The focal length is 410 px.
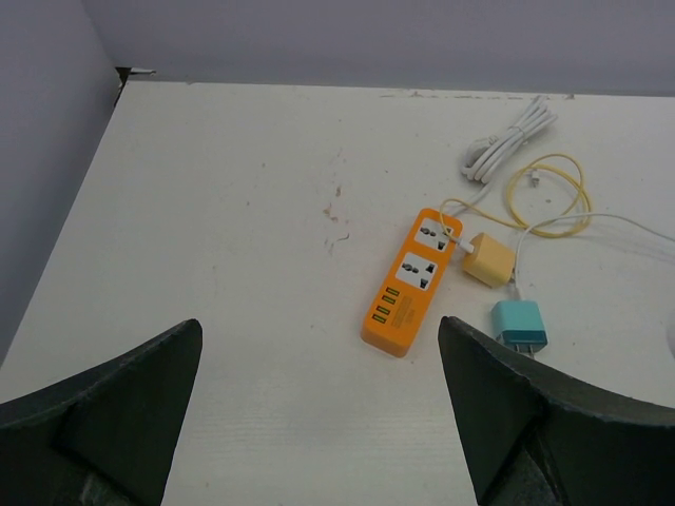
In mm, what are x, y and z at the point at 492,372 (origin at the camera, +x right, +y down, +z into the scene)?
(36, 28, 99)

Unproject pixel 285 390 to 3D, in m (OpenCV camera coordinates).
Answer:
(-0.053, 0.121, 0.370)

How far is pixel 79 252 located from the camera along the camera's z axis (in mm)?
441

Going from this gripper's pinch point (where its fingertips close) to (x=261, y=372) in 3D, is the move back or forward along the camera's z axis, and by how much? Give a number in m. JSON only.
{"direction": "forward", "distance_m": 0.230}

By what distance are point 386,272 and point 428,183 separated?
138mm

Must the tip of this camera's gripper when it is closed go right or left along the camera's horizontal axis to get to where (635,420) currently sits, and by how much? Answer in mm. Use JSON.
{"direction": "right", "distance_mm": 50}

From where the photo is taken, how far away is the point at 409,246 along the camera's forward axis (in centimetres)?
41.9

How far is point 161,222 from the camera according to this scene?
0.464 m

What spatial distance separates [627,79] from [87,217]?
2.574 ft

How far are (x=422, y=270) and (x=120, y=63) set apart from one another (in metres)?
0.561

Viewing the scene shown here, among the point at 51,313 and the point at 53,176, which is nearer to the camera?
the point at 51,313

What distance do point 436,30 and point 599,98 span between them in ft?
0.869

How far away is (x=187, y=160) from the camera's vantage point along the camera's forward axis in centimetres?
51.5

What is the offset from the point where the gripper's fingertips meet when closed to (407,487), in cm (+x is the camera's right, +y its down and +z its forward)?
(6.0, 16.4, 18.5)

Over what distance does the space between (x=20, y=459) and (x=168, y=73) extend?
0.685 meters

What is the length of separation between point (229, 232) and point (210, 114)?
204mm

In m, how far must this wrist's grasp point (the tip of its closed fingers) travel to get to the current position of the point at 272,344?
0.259

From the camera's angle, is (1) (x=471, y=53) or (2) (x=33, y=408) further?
(1) (x=471, y=53)

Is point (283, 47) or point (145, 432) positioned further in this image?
point (283, 47)

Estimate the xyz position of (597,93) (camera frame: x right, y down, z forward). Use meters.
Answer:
(0.406, -0.262, 0.651)

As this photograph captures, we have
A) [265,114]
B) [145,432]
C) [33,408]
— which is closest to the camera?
[33,408]

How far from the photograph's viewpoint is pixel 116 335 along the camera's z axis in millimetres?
393

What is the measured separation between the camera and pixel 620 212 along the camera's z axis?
0.491m

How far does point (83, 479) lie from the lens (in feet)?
0.258

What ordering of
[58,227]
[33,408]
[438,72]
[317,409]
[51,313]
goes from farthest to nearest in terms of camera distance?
[438,72], [58,227], [51,313], [317,409], [33,408]

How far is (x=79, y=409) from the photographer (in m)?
0.077

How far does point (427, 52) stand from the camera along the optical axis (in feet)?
1.959
